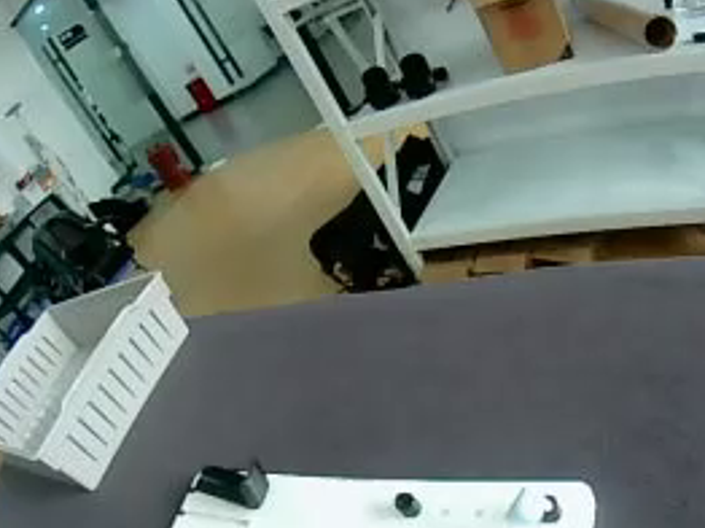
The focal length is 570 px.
The distance between the lens and pixel [119, 98] is 423 cm.
The distance between the lens and pixel [122, 222] is 426 cm.
The range from the camera to pixel [351, 141] is 158 cm.
Between pixel [133, 101] and pixel [641, 52], the one that comes first in depth is pixel [641, 52].
The estimated depth of pixel [313, 189] from the camera is 290 cm.
Along the camera's viewing axis, pixel [606, 294] is 36 cm out.
The distance from pixel [606, 294] to pixel [133, 101] is 465 cm.
